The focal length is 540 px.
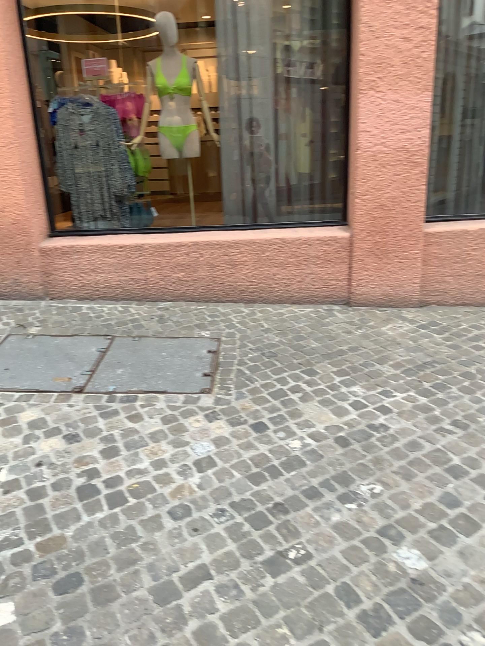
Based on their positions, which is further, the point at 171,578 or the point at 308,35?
the point at 308,35

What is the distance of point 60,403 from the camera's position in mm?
2771

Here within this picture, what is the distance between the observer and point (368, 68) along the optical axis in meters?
3.55

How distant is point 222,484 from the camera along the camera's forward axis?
2.19 m

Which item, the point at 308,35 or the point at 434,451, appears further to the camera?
the point at 308,35

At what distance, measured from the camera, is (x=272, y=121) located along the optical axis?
13.8ft

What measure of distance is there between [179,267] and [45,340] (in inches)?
45.0

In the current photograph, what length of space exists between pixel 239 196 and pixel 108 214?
112 cm

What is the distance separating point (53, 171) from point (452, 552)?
3.97 meters

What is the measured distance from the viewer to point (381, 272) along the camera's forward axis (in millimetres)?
4023

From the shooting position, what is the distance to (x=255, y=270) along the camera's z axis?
4.10m

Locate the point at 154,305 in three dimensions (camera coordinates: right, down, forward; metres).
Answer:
(-0.66, -0.08, 4.06)

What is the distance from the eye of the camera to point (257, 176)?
4.32 meters

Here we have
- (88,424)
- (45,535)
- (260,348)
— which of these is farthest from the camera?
(260,348)

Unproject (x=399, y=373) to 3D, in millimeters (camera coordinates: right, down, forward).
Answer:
(897, 328, 3057)

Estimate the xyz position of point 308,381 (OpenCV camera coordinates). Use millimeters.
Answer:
(370, 362, 2982)

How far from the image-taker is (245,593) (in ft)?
5.59

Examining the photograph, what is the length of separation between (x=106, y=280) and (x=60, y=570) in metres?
2.63

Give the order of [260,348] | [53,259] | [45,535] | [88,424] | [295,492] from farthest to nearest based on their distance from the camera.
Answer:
[53,259] → [260,348] → [88,424] → [295,492] → [45,535]

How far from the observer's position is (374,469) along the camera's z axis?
2.26 m

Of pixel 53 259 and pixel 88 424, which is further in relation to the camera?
pixel 53 259

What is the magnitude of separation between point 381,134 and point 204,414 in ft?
7.59

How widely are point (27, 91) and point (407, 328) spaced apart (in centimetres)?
323
